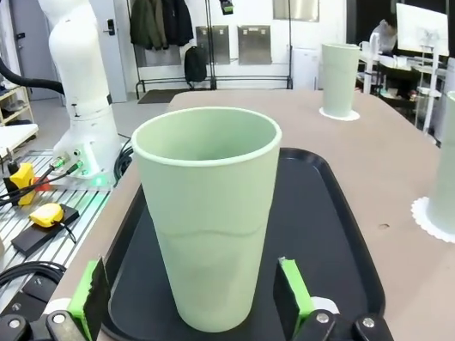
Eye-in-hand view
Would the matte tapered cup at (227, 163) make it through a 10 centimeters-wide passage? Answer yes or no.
Yes.
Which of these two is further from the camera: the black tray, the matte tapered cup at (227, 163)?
That's the black tray.
